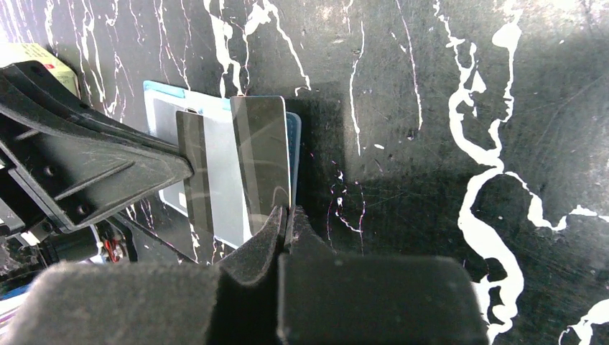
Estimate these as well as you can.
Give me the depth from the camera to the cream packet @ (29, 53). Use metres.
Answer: 0.352 m or so.
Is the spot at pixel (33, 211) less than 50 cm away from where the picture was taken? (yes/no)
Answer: Yes
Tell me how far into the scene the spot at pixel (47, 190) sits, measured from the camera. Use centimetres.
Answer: About 18.2 cm.
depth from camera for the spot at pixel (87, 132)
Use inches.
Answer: Roughly 7.3 in.
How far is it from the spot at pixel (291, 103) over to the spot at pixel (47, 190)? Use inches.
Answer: Somewhere around 6.1 in.
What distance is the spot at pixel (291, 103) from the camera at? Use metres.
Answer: The spot at pixel (291, 103) sits about 0.157 m away.
